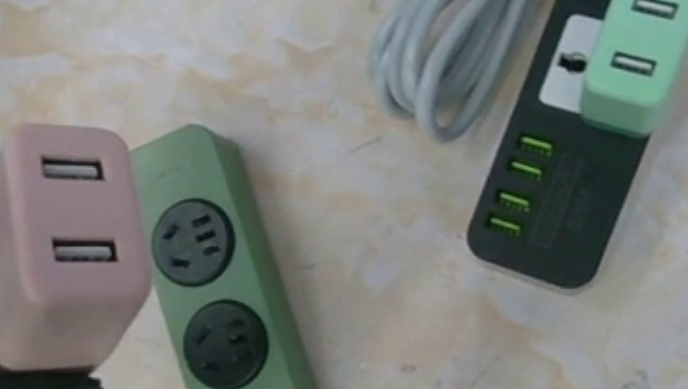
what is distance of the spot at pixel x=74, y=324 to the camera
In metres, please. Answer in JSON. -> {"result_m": 0.155}
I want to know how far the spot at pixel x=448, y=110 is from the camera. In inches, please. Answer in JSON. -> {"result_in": 13.5}
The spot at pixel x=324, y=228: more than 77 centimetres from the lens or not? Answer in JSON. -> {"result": false}
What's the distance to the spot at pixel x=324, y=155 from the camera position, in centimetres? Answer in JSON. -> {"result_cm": 36.6}
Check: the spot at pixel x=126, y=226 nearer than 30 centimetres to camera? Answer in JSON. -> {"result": true}
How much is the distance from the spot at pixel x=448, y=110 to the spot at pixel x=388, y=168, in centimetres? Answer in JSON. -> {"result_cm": 3.5}
